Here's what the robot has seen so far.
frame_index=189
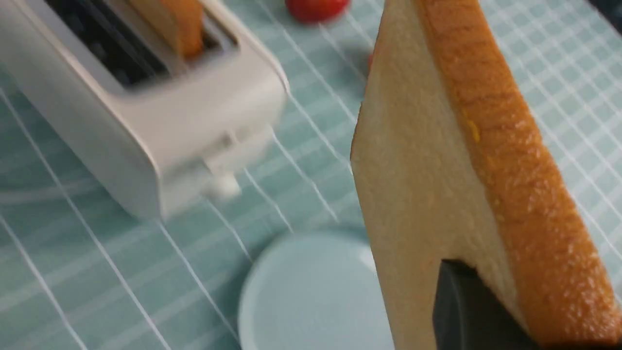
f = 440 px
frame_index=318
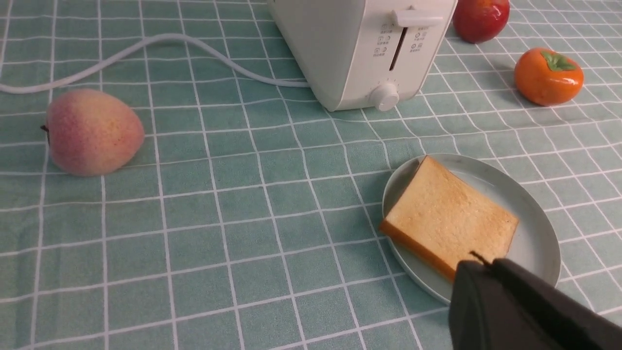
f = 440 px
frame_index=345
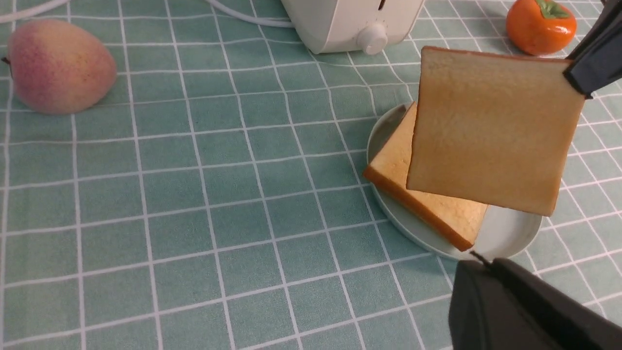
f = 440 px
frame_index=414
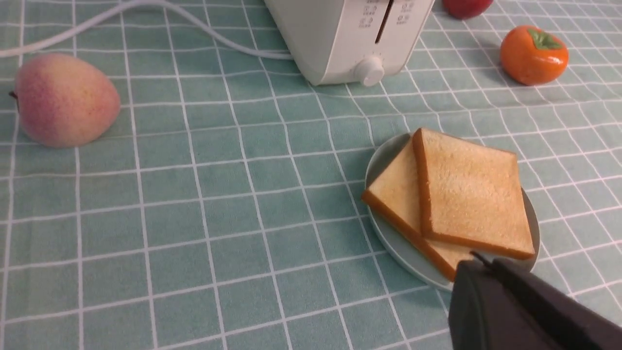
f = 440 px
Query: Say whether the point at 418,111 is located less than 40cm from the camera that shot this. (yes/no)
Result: No
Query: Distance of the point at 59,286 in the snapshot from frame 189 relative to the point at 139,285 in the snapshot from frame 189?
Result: 5.7cm
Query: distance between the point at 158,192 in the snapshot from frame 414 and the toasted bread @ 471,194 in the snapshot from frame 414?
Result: 27.7cm
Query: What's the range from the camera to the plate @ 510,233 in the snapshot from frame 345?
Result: 44.7cm
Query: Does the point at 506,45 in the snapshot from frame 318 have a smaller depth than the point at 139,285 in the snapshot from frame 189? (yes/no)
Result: No
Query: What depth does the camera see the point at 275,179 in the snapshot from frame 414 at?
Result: 42.2cm
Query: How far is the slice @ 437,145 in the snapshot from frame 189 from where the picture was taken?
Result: 11.3cm
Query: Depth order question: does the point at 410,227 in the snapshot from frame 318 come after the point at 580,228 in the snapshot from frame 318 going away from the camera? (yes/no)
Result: No
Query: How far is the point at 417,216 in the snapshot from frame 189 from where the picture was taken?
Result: 13.2cm
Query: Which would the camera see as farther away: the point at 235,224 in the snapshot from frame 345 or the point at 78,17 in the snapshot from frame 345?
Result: The point at 78,17 in the snapshot from frame 345
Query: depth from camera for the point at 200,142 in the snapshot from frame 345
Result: 39.6cm
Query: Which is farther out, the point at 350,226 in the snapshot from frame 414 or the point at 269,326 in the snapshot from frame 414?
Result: The point at 350,226 in the snapshot from frame 414
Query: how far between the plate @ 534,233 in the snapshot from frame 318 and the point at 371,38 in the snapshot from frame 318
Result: 24.6cm
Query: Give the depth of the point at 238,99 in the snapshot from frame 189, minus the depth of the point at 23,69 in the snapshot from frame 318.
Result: -15.3cm
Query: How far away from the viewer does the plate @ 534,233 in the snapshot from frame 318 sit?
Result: 42.9cm
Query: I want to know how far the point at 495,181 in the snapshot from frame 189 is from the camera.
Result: 9.1cm
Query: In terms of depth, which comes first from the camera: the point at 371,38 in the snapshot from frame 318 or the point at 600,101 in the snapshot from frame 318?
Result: The point at 371,38 in the snapshot from frame 318
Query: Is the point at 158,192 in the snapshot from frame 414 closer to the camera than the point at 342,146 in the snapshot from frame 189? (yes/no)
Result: Yes
